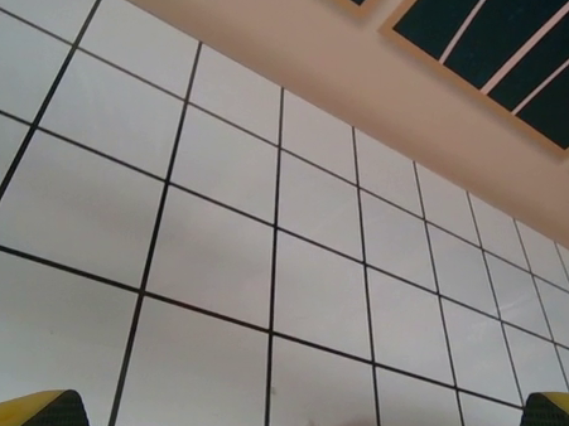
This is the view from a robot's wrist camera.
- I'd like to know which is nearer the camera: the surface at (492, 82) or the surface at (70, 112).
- The surface at (70, 112)
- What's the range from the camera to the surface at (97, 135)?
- 0.380 m
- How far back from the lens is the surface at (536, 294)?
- 0.633 m
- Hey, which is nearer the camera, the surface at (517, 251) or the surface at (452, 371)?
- The surface at (452, 371)
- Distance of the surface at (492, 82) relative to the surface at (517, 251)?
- 0.235 m
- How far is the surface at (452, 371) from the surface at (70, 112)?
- 0.396 m
